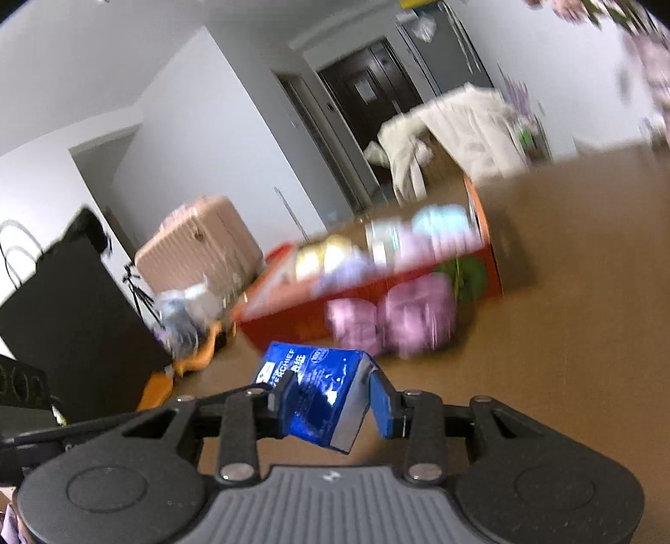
How far apart, point to point, are the pink suitcase seen at (198, 246) and the point seen at (65, 319)?
A string stretched from the pink suitcase seen at (198, 246) to the point seen at (65, 319) would measure 14.2 inches.
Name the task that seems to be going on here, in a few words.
Moving a small packet with a gripper
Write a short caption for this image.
Gripper holding a blue packet near an open box
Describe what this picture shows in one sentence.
A black gripper with blue fingertips holds a small blue and white packet over a brown table, with an open red-orange box of assorted items behind it and a pink suitcase in the background.
